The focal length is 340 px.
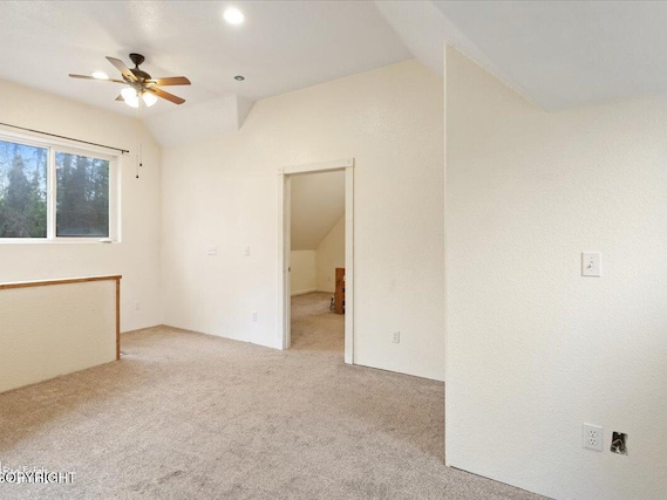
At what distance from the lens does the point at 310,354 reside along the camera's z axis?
3782mm

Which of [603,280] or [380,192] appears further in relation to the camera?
[380,192]

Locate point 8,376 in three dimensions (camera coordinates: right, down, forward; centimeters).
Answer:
(-266, 104, 270)

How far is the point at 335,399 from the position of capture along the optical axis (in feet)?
8.80

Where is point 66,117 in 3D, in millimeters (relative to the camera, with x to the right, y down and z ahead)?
(-3223, -1595, 4002)

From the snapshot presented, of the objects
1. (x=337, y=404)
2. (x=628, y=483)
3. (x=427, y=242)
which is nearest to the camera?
(x=628, y=483)

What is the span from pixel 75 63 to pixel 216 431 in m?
3.54

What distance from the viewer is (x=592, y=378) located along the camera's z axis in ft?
5.26

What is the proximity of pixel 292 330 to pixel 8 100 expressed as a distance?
415cm

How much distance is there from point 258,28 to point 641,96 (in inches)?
97.0

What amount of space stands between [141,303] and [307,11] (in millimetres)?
4278

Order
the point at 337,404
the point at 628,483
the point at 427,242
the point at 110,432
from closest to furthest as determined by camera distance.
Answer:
the point at 628,483 < the point at 110,432 < the point at 337,404 < the point at 427,242

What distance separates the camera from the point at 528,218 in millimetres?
1724

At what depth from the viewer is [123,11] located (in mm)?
2401

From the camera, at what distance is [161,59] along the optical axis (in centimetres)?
309

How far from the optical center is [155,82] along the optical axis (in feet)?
9.69

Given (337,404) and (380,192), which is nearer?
(337,404)

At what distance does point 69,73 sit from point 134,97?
99cm

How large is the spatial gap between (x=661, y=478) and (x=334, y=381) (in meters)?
2.09

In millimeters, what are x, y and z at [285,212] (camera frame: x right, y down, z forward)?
(-565, -436, 3958)

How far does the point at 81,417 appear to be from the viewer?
2.31 metres

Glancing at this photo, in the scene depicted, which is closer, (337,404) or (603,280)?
(603,280)

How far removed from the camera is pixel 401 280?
3301mm
